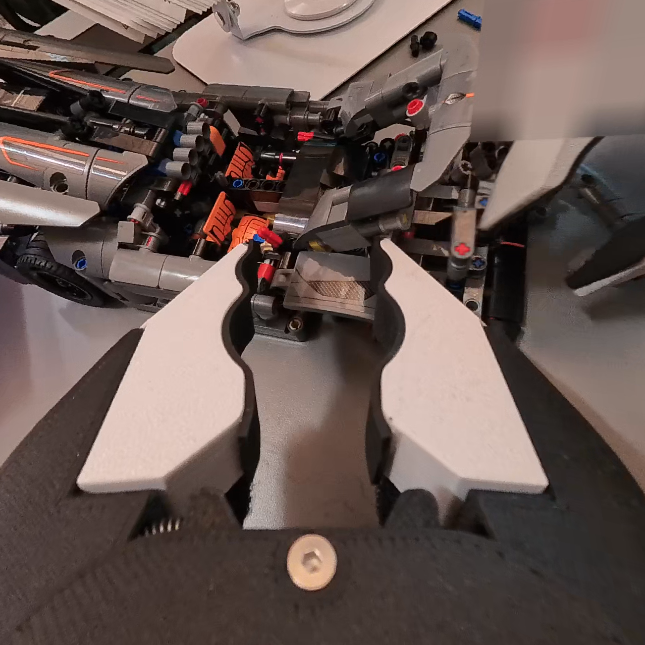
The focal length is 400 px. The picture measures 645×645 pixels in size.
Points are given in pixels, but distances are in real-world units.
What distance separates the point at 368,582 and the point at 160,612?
2.4 centimetres

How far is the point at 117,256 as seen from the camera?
0.17 m

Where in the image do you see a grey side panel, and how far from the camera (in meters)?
(328,283), 0.153 meters

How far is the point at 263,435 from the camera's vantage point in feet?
0.58

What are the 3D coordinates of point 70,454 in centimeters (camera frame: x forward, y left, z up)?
(6.7, 4.2, -2.1)

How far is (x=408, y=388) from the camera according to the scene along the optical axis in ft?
0.26

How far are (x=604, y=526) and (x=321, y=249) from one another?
0.12 meters

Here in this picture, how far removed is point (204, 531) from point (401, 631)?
26mm

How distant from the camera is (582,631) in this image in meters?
0.05

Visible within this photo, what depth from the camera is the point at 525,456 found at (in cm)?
6.9

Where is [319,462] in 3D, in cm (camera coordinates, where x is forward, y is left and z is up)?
(16.7, 0.2, -5.5)

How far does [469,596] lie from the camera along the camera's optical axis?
0.164 feet

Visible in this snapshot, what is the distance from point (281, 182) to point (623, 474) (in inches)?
6.15

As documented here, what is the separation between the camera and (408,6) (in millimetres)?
266

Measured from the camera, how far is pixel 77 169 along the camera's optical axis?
15.7 cm
